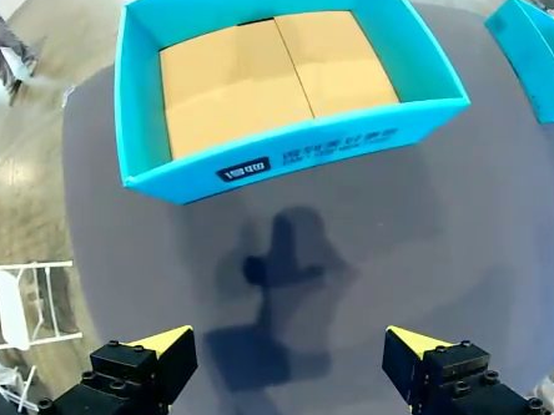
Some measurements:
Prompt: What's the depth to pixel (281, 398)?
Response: Estimated at 0.322 meters.

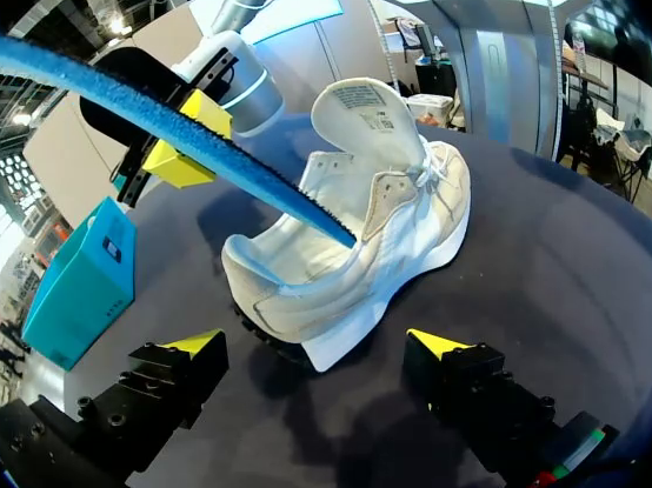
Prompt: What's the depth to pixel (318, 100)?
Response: Estimated at 0.153 meters.

